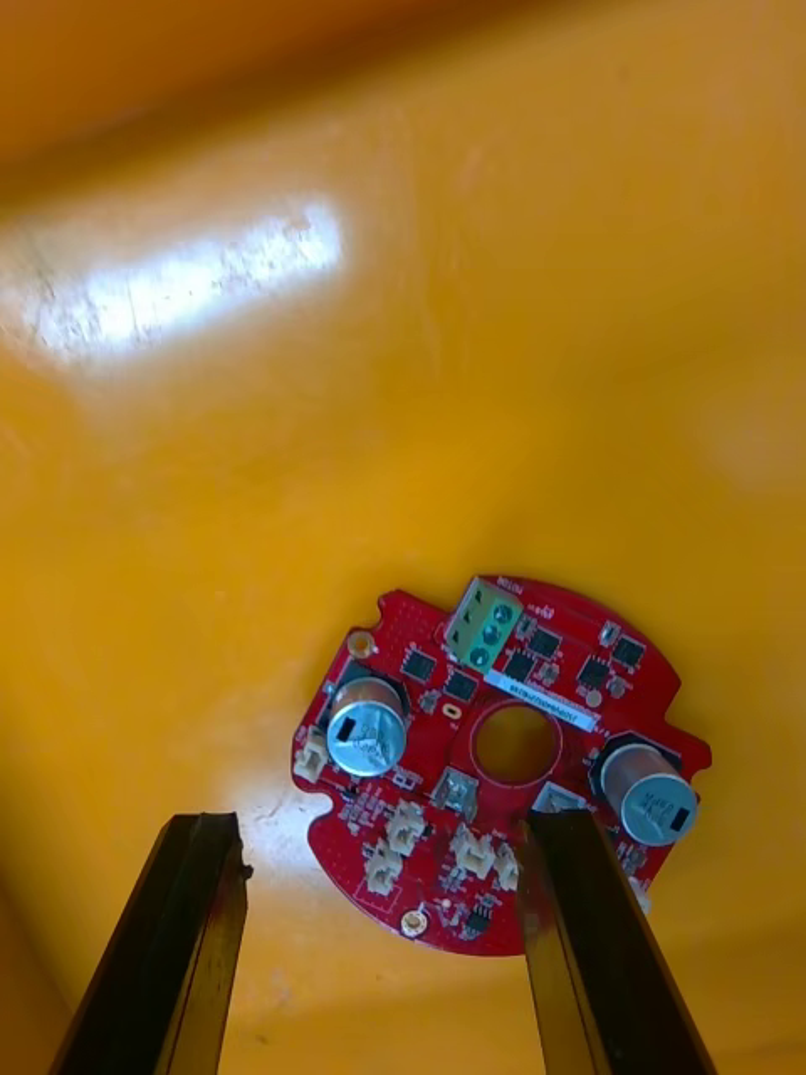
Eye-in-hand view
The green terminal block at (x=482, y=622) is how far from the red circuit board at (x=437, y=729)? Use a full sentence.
distance from the red circuit board at (x=437, y=729) to the green terminal block at (x=482, y=622) is roughly 2.7 centimeters
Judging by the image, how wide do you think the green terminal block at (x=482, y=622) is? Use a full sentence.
Side to side, the width of the green terminal block at (x=482, y=622) is about 1.2 centimeters.
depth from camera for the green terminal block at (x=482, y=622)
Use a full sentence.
The distance between the lens and the green terminal block at (x=482, y=622) is 14.5 centimeters.
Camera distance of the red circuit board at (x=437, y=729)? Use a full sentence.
The red circuit board at (x=437, y=729) has a depth from the camera of 14.9 centimeters.
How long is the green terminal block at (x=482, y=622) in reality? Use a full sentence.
The true length of the green terminal block at (x=482, y=622), not its pixel size, is 1.8 centimeters.
